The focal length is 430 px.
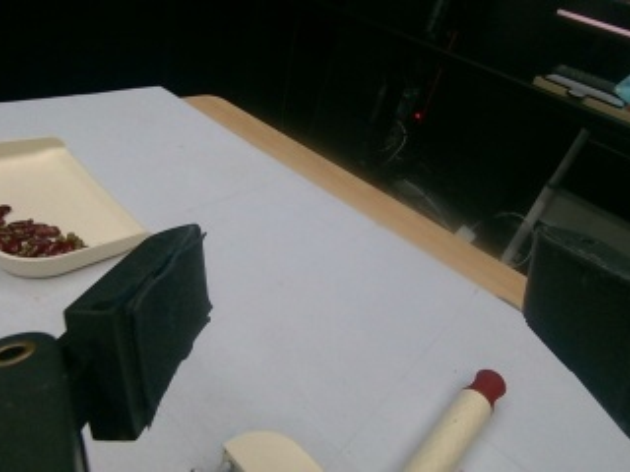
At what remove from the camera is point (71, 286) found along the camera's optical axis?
0.303m

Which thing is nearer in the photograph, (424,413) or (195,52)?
(424,413)

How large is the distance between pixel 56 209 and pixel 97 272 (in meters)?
0.087

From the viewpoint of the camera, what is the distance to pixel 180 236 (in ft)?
0.305

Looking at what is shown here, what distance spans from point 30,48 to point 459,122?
1.508 m

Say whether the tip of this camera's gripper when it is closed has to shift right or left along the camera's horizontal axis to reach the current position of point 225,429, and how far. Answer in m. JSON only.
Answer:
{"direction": "left", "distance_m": 0.064}

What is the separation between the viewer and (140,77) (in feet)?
4.059

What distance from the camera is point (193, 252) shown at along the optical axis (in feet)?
0.308

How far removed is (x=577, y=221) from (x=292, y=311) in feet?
4.943

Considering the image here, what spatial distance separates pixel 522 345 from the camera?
0.352 meters

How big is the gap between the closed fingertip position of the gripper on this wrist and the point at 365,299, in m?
0.252

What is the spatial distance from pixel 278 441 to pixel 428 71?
6.308ft

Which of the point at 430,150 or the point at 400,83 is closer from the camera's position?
the point at 400,83

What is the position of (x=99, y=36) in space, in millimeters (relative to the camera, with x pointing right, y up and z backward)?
(-536, 499, -1082)

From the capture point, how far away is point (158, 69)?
50.13 inches

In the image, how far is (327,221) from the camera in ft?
1.442

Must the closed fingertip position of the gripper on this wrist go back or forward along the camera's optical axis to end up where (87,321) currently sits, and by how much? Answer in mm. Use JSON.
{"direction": "back", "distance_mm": 47}

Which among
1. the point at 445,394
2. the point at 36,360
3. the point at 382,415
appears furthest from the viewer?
the point at 445,394

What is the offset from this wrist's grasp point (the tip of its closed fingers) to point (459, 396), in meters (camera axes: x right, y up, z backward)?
(0.082, -0.099, -0.164)

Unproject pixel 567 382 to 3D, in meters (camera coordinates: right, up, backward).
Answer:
(0.200, -0.116, -0.328)

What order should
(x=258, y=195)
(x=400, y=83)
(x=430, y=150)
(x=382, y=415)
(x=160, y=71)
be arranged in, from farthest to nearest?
(x=430, y=150) > (x=400, y=83) > (x=160, y=71) > (x=258, y=195) > (x=382, y=415)

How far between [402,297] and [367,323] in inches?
2.01

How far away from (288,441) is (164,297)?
0.563ft

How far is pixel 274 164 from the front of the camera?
1.678 ft

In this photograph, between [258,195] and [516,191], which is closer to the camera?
[258,195]

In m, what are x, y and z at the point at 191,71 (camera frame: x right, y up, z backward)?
(-0.391, 0.526, -1.380)

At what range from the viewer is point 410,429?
26.8 cm
